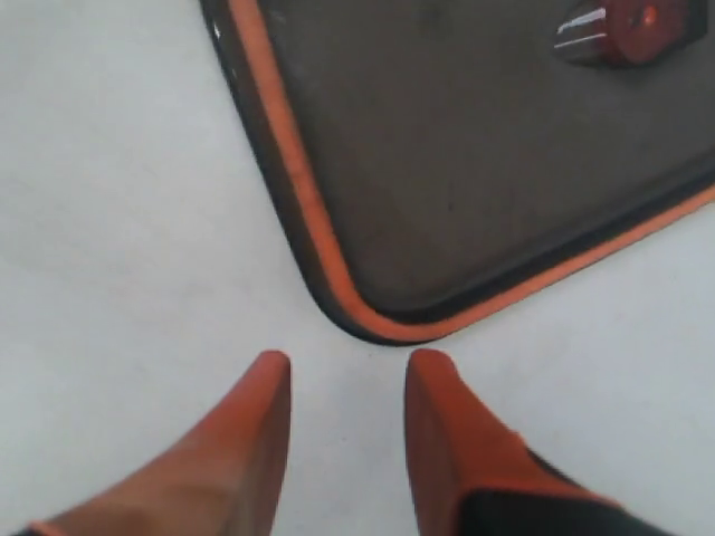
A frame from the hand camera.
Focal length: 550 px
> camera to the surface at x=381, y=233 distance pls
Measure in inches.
7.1 inches.
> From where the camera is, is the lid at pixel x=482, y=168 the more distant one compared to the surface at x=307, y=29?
Yep.
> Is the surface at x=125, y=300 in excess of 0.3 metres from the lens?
Nope.
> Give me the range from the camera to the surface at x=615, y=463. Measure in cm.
27.1 centimetres.
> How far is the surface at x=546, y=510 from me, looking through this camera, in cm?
6.5 centimetres.
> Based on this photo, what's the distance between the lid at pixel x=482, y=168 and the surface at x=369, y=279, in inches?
2.1 inches.
